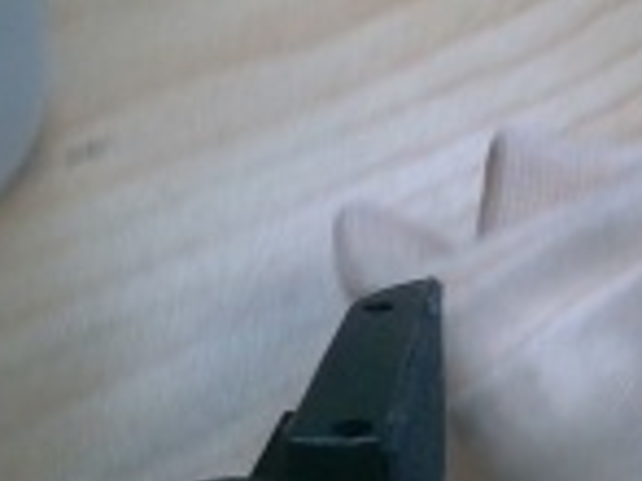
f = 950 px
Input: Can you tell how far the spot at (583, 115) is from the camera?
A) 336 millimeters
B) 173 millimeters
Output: B) 173 millimeters
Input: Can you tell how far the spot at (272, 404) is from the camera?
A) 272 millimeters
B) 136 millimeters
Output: B) 136 millimeters
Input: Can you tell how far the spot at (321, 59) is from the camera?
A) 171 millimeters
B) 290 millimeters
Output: A) 171 millimeters
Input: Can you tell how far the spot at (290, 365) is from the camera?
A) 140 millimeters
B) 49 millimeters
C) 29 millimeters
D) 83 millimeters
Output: A) 140 millimeters
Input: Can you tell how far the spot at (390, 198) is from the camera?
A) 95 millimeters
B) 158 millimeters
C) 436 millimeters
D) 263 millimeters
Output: B) 158 millimeters
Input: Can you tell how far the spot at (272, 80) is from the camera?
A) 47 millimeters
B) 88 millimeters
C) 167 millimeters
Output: C) 167 millimeters
